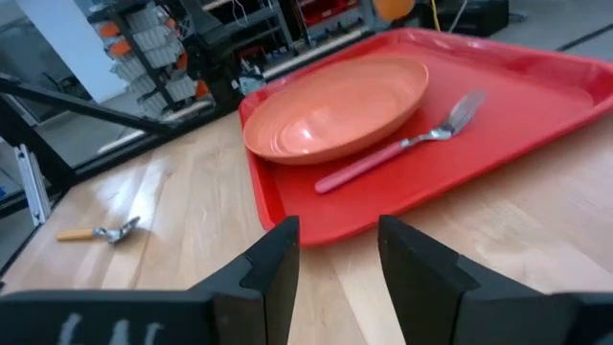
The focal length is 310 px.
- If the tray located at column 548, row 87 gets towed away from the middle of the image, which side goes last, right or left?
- left
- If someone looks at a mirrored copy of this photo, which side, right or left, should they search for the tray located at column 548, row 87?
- left
